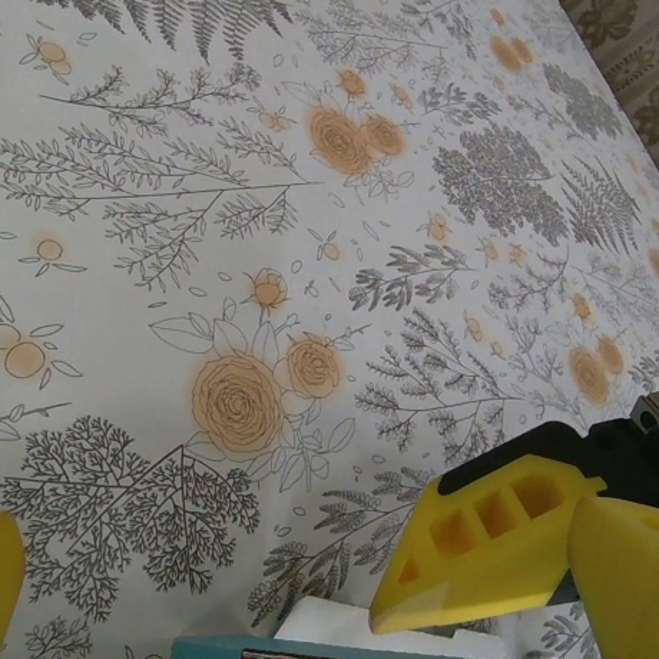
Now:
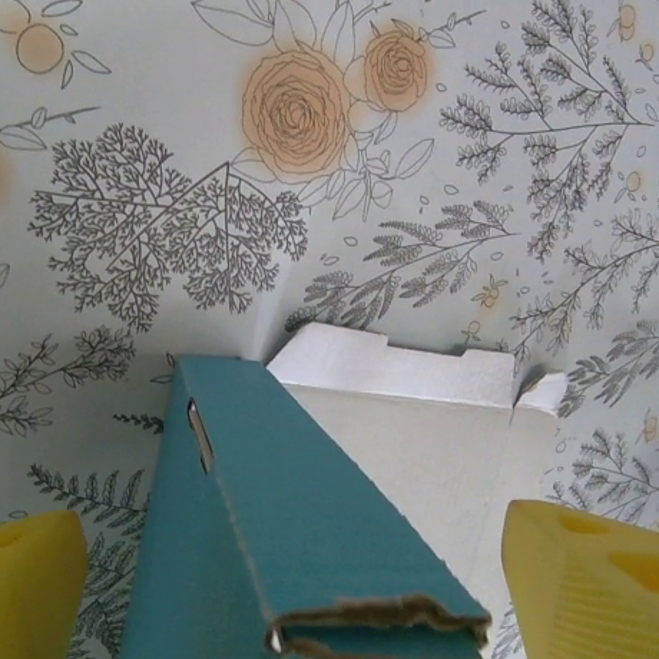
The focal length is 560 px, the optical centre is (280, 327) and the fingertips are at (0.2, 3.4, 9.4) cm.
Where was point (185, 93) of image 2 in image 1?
[144, 390]
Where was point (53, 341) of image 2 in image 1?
[2, 641]
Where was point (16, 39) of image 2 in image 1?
[6, 353]
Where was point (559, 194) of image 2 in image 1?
[469, 457]
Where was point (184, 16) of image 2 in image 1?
[143, 334]
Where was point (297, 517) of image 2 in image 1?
out of view
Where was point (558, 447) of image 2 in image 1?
out of view
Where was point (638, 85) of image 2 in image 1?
[499, 370]
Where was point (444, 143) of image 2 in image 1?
[363, 421]
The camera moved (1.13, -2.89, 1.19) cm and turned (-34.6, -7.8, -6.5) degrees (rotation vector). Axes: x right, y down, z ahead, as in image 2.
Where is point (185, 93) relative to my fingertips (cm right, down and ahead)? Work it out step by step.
Match in image 1: (144, 390)
Lens distortion: small
Corrected for the turn = (144, 390) rotated by (34.6, 7.8, 6.5) degrees = (226, 16)
Shift in y = 16 - 93 = -77 px
Pixels from centre = 16 - 327 = -311 px
Depth = (focal length × move down - pixels from centre × move ahead) / shift = (560 × (-2.89) - (-311) × 1.19) / (-77) = (-1618.4 - (-370.09)) / (-77) = -1248.31 / (-77) = 16.2 cm
Right of the camera = (x - centre x) × depth / focal length = (185 - 280) × 16.2 / 560 = -2.7 cm
Down from the camera = (y - centre y) × depth / focal length = (93 - 327) × 16.2 / 560 = -6.8 cm
Offset = (right, down, depth) - fingertips = (-2.7, -6.8, 16.2) - (0.2, 3.4, 9.4) = (-2.9, -10.2, 6.8) cm
Is that point where the fingertips would close? no
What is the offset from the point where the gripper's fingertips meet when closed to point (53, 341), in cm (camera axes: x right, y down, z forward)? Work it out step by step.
Match in image 1: (2, 641)
Lens distortion: small
Corrected for the turn = (2, 641) rotated by (34.6, 7.8, 6.5) degrees = (107, 246)
Shift in y = 246 - 341 = -95 px
Pixels from centre = 246 - 327 = -81 px
Depth = (focal length × move down - pixels from centre × move ahead) / shift = (560 × (-2.89) - (-81) × 1.19) / (-95) = (-1618.4 - (-96.39)) / (-95) = -1522.01 / (-95) = 16.0 cm
Right of the camera = (x - centre x) × depth / focal length = (53 - 280) × 16.0 / 560 = -6.5 cm
Down from the camera = (y - centre y) × depth / focal length = (341 - 327) × 16.0 / 560 = 0.4 cm
Offset = (right, down, depth) - fingertips = (-6.5, 0.4, 16.0) - (0.2, 3.4, 9.4) = (-6.7, -3.0, 6.6) cm
Is that point where the fingertips would close? no
